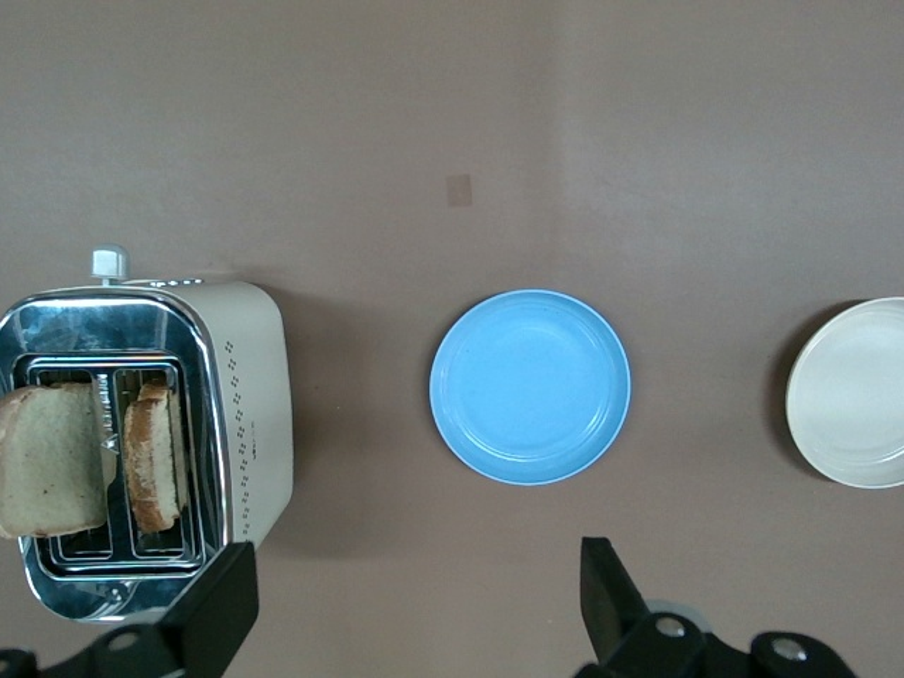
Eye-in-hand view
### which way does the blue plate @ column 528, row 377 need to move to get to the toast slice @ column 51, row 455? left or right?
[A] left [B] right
[A]

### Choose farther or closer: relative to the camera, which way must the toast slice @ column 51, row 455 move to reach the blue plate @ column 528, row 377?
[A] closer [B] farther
[B]

